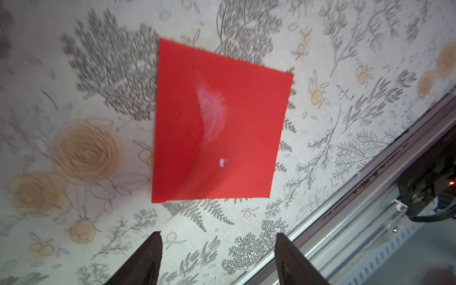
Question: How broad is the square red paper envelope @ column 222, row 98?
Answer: ~105 millimetres

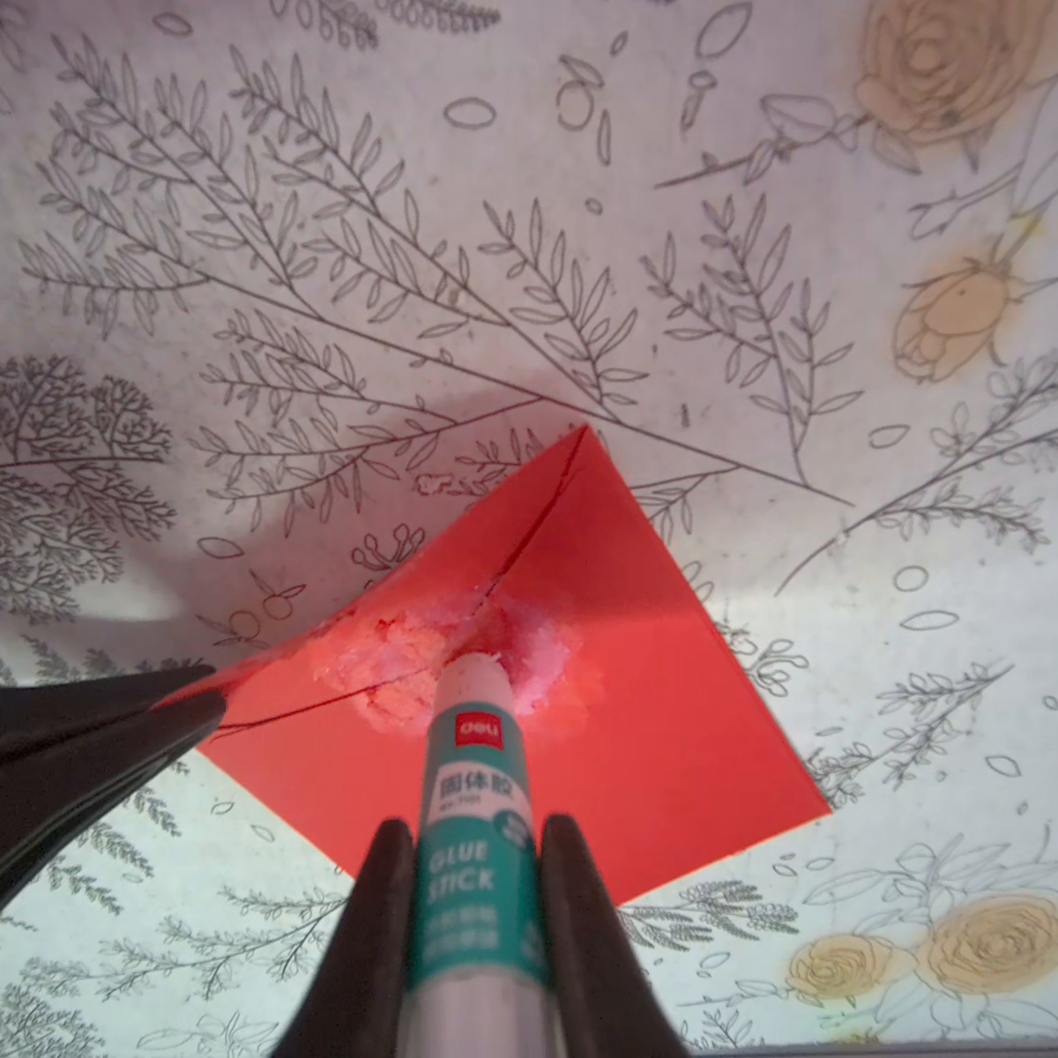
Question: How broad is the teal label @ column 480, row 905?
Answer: ~15 millimetres

